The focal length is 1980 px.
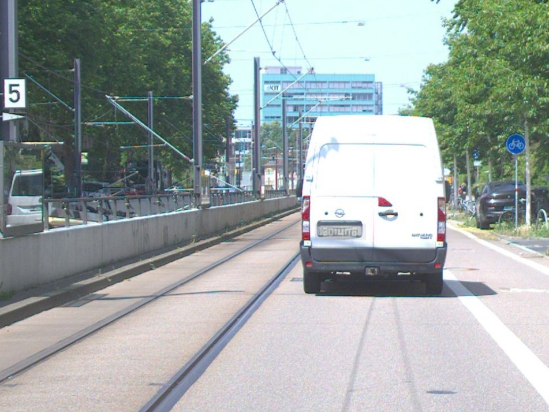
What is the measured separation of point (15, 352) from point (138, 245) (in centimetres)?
1793

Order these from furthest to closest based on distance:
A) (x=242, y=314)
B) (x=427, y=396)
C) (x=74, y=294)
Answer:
(x=74, y=294) → (x=242, y=314) → (x=427, y=396)

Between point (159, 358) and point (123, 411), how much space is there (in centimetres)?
403

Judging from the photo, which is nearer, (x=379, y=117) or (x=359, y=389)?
(x=359, y=389)

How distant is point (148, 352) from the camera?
718 inches

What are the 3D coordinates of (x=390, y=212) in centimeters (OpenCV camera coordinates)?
(156, 10, 2657)

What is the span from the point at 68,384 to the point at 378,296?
12191 millimetres

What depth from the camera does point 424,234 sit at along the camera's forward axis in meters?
26.5

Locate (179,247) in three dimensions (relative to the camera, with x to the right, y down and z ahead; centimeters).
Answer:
(-210, 91, 4374)

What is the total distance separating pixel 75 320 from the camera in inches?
892

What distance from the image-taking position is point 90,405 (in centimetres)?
1375

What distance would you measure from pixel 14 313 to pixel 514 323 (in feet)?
18.3

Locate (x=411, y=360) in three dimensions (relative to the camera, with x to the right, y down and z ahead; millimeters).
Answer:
(1215, 1358, 17479)

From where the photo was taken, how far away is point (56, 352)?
18.5 metres

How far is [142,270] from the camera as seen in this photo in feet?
107

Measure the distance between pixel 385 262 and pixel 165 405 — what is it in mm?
12898

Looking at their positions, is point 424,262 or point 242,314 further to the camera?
point 424,262

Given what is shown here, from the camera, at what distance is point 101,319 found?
22.7m

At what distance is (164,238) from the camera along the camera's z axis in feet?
133

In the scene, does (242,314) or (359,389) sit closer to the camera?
(359,389)

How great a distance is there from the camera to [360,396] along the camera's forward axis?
14.6 metres

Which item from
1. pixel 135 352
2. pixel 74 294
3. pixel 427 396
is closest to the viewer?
pixel 427 396

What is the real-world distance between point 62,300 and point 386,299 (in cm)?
457
